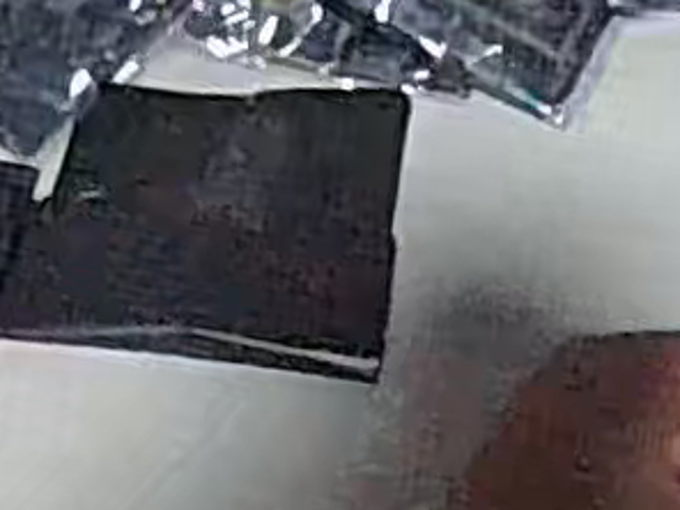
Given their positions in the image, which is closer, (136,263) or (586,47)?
(136,263)

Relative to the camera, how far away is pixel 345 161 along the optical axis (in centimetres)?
58.9

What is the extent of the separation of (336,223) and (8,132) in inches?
5.57

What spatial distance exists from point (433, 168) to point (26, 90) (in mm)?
169

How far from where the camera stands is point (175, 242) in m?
0.564

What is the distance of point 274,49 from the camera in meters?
0.626

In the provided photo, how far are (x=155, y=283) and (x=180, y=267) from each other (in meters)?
0.011

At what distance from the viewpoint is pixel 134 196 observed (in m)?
0.576

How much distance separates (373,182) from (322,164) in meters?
0.022

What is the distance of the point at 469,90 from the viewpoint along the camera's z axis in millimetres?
615

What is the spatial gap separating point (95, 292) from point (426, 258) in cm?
12.3

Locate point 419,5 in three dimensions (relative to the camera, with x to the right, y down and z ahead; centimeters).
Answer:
(3.2, -10.1, 60.6)

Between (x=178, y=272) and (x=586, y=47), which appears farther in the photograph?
(x=586, y=47)

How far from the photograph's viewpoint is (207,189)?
0.581 m

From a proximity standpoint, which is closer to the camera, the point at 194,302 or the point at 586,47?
the point at 194,302

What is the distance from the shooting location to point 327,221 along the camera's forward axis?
0.572 meters

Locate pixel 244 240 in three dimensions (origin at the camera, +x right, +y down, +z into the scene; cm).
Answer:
(-3.6, -0.6, 56.6)

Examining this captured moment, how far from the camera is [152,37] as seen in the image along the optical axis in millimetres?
619

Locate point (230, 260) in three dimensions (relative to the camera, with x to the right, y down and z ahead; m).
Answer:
(-0.041, 0.002, 0.561)

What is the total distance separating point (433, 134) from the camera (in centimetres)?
59.7
